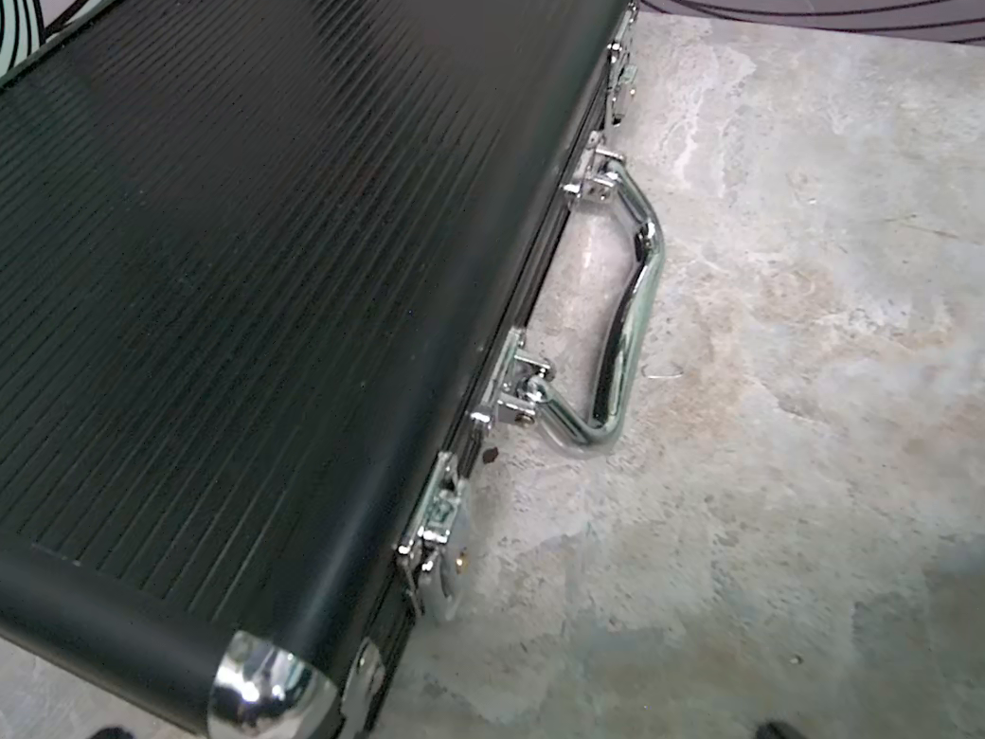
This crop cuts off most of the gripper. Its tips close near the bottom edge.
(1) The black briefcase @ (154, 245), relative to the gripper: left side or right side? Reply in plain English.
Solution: I'd say left.
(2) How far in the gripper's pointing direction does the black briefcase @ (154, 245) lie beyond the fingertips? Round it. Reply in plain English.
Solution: 10 cm along the approach axis.
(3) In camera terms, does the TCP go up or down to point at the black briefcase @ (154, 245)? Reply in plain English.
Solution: It has to go up to point at the black briefcase @ (154, 245).
